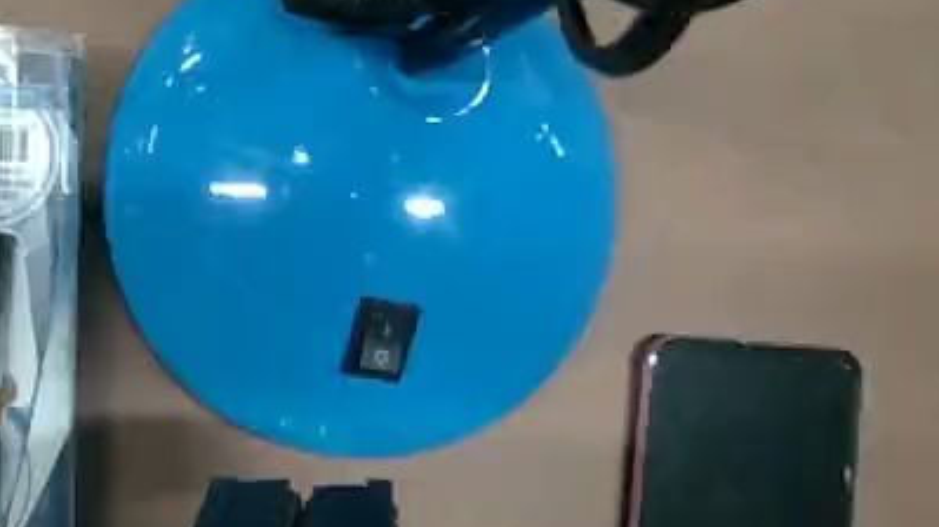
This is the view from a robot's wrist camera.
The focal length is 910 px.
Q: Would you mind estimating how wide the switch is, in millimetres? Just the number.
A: 14
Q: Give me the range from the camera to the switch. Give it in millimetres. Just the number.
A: 213
